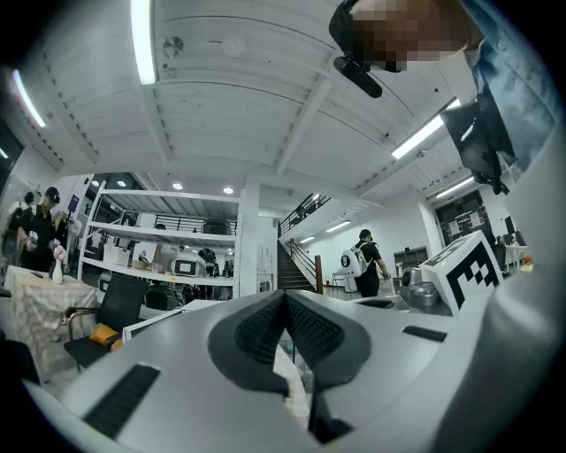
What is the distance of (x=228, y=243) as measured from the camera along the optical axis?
60.11 inches

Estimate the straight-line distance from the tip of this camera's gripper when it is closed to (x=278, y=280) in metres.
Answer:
3.958

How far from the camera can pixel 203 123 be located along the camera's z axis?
135.0 cm

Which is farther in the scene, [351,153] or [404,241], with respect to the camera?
[404,241]

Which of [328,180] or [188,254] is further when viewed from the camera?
[328,180]

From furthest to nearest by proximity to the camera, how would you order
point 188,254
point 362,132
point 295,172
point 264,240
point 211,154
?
point 264,240 > point 295,172 > point 211,154 > point 362,132 > point 188,254

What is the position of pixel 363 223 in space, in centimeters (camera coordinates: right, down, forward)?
(254.6, -11.4, 387.5)

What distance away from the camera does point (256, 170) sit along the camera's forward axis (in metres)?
2.122

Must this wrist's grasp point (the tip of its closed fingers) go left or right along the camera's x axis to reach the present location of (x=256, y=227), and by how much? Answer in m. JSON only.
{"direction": "left", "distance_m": 0.376}

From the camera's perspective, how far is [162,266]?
43.88 inches

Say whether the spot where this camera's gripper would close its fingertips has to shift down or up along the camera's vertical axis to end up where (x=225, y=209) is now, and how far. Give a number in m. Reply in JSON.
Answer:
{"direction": "up", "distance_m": 0.275}

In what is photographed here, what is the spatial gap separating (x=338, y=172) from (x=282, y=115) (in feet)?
5.018

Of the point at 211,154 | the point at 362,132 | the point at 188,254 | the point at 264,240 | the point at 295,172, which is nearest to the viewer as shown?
the point at 188,254

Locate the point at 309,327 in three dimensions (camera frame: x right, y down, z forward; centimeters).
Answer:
(1.8, 6.9, 7.7)

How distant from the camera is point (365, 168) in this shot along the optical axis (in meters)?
2.219

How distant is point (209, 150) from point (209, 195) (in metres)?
1.114

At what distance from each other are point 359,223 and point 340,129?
324.4 cm

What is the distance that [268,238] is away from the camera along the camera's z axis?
3.865 meters

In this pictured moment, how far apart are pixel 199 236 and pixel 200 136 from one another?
4.981 ft

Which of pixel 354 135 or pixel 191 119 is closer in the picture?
pixel 191 119

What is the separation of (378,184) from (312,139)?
172.7 cm

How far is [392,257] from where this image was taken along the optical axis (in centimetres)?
287.1

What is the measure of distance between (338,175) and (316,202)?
2.438 m

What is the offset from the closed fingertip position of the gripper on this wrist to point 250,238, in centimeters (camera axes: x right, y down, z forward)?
(-43.5, 9.9, 161.9)

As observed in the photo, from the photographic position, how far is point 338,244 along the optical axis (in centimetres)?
469.5

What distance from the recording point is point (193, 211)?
156.5cm

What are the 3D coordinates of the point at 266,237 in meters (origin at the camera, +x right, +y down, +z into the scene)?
(-0.479, 0.310, 3.861)
